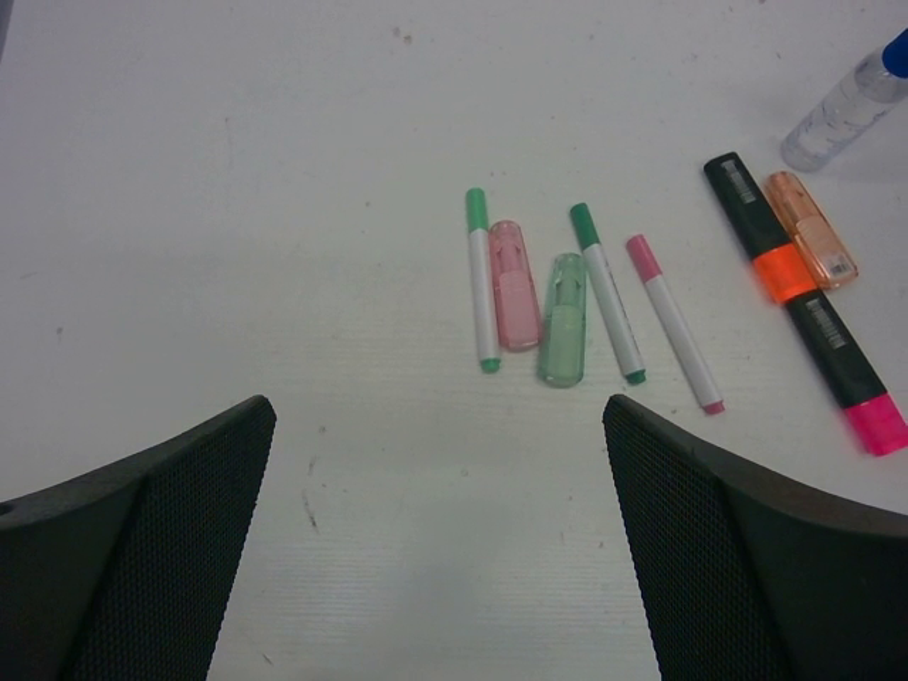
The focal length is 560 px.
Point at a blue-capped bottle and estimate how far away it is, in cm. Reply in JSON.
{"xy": [868, 92], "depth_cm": 30.1}
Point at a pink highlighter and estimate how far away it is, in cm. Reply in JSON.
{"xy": [512, 280], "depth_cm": 35.1}
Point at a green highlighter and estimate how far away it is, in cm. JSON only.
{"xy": [562, 348], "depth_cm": 34.1}
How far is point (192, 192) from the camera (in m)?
0.38
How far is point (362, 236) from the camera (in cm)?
37.3
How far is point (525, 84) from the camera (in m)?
0.39
